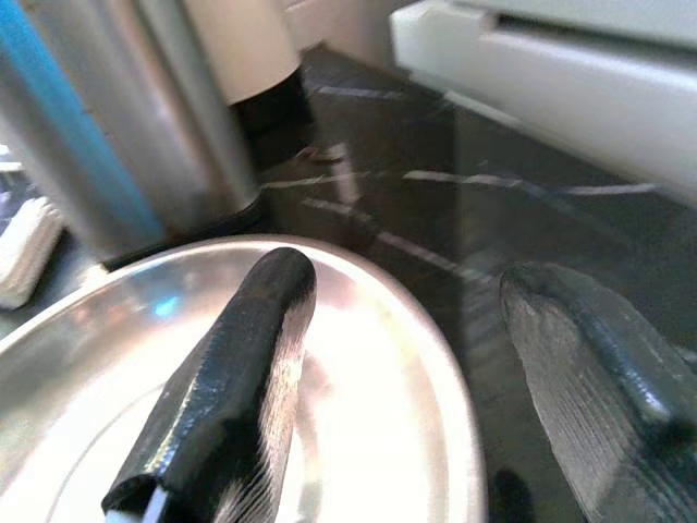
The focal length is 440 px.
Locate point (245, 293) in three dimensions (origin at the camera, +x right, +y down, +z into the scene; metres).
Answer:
(-0.019, 0.006, 0.078)

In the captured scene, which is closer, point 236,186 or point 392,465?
point 392,465

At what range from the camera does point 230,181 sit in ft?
0.814

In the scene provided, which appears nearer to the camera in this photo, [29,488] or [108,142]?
[29,488]

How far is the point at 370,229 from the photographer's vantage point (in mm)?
236

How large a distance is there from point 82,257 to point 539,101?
0.327 metres

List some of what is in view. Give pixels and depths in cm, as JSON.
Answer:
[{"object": "large round stainless-steel pan", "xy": [370, 381], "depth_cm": 15.3}]

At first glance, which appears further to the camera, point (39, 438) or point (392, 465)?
point (39, 438)

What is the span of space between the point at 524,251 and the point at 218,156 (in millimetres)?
166

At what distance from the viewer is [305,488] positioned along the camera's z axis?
5.43 inches

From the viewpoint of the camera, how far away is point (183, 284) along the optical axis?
0.641ft

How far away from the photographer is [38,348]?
0.581 ft

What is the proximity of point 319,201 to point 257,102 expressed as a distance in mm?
136

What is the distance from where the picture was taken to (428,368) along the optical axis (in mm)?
128

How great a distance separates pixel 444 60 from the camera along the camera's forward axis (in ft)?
1.323

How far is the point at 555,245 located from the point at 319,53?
37.7 cm

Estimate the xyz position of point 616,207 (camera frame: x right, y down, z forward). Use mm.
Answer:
(126, -24, 204)

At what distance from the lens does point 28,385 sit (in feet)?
0.567
